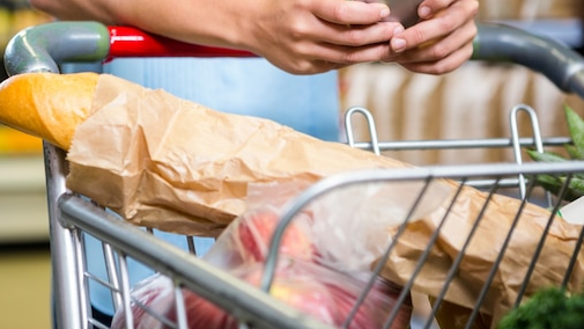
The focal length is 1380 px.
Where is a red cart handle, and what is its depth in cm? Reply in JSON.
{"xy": [159, 45], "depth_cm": 159.2}
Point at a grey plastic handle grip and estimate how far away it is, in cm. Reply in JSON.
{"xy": [56, 46], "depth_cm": 148.5}
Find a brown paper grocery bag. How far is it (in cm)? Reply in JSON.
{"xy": [190, 158], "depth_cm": 127.6}
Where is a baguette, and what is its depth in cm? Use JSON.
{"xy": [45, 104], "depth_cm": 129.7}
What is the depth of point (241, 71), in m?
1.853
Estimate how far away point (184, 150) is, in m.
1.279
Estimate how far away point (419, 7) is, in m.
1.459
